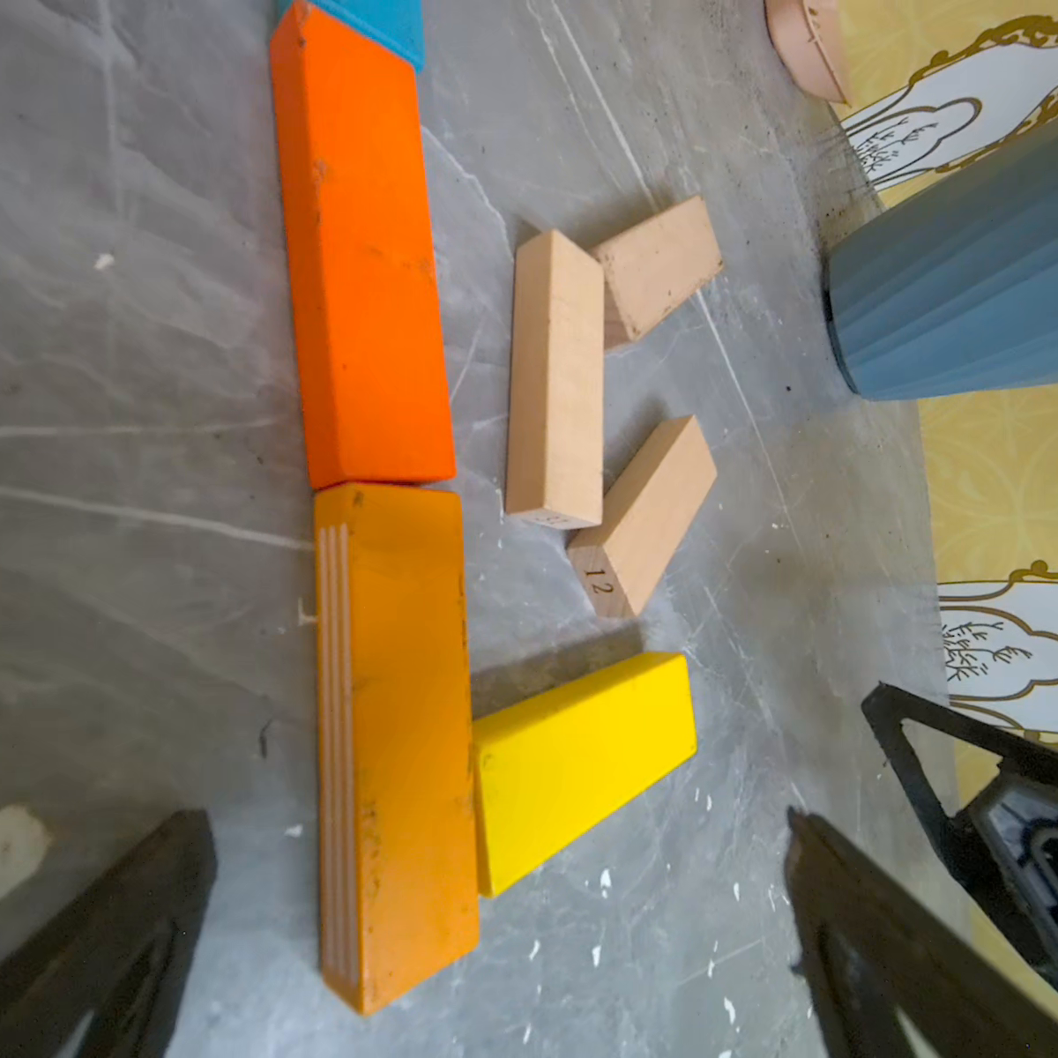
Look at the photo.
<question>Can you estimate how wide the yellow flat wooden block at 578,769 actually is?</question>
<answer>Approximately 3.6 centimetres.</answer>
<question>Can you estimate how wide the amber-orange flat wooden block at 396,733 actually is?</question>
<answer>Approximately 3.1 centimetres.</answer>
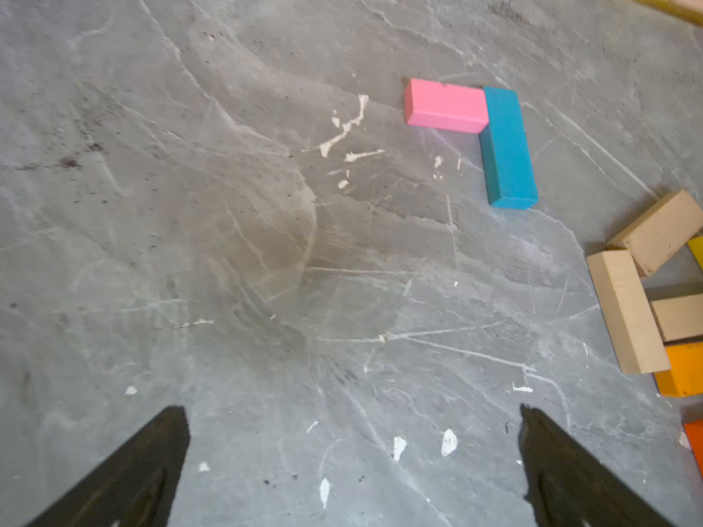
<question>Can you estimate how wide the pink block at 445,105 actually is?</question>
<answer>Approximately 3.2 centimetres.</answer>
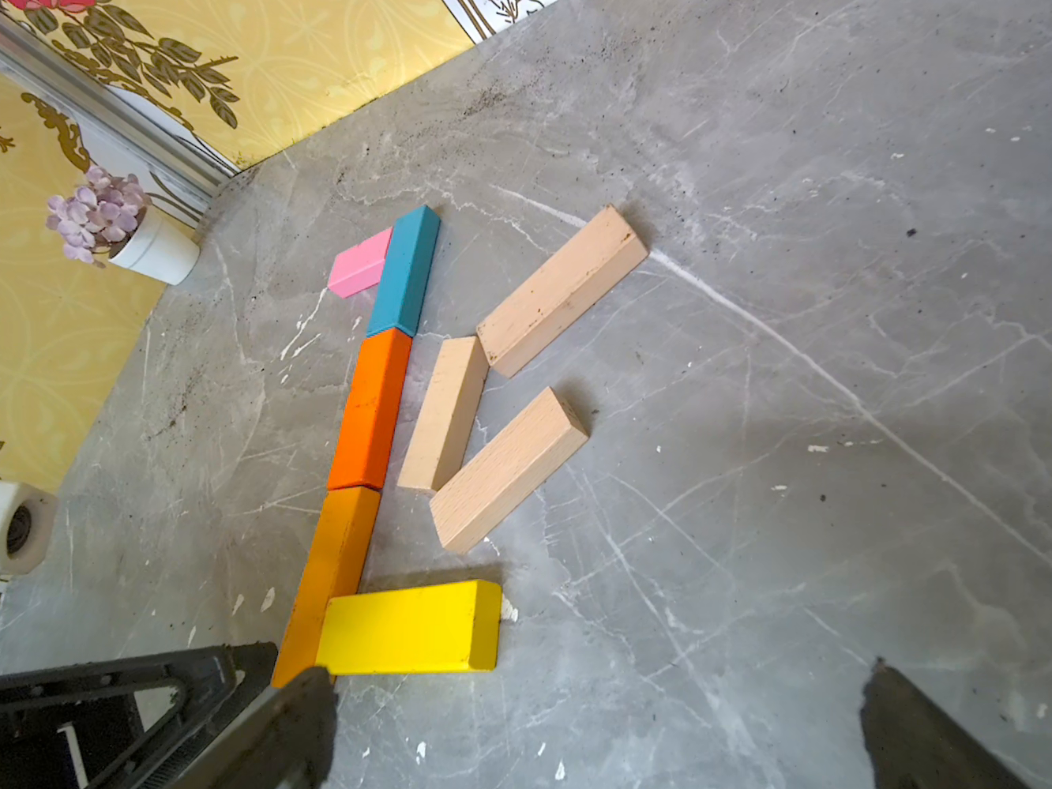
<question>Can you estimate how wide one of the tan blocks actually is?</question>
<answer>Approximately 2.9 centimetres.</answer>
